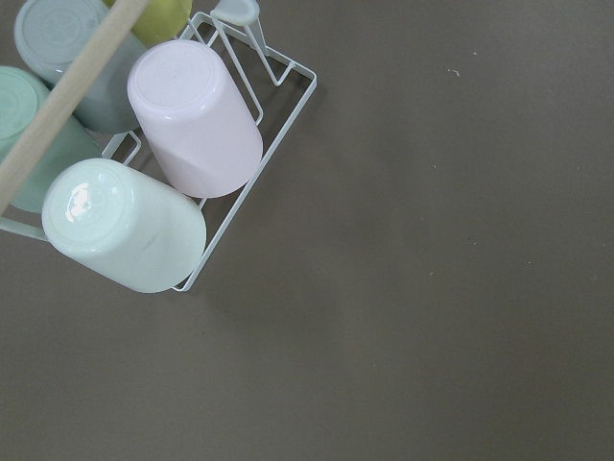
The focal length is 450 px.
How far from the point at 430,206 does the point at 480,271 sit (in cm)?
6.7

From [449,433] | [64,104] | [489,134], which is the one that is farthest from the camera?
[489,134]

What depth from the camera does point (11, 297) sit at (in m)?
0.385

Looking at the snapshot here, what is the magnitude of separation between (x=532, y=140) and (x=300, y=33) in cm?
22.8

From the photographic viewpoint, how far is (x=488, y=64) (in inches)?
15.72

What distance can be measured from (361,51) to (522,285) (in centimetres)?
24.8

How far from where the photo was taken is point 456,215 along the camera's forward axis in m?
0.380

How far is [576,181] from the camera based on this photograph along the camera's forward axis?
38.1 centimetres

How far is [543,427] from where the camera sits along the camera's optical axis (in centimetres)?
35.2

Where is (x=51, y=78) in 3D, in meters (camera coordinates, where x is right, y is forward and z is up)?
(-0.147, 0.255, 0.089)

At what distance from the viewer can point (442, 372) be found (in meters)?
0.362

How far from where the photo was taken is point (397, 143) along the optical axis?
392 millimetres

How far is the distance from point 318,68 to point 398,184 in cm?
12.9

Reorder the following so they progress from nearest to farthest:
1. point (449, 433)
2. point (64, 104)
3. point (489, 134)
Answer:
point (64, 104), point (449, 433), point (489, 134)

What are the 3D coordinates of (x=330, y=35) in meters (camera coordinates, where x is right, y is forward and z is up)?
(0.021, 0.410, 0.182)

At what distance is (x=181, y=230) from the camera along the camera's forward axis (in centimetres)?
27.7

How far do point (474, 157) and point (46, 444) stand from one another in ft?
1.420

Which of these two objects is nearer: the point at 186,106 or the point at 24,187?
the point at 186,106

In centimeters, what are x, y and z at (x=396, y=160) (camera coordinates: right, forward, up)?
(7.8, 39.0, 6.3)

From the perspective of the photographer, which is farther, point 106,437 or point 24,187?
point 106,437

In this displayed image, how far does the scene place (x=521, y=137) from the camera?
1.274ft

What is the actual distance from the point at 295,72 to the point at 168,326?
9.80 inches

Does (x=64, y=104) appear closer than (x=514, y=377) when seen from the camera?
Yes
